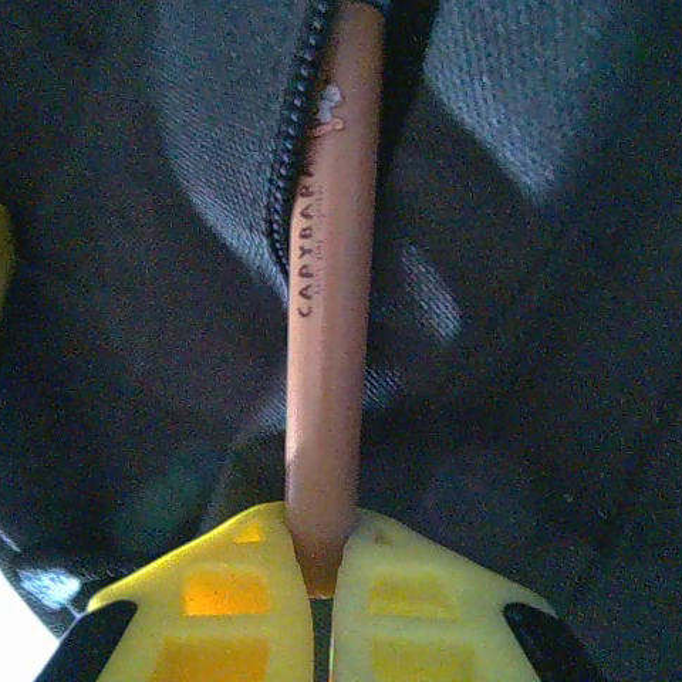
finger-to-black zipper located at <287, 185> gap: 6 cm
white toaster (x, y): no white toaster in view
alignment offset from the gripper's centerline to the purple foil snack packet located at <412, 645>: no purple foil snack packet visible
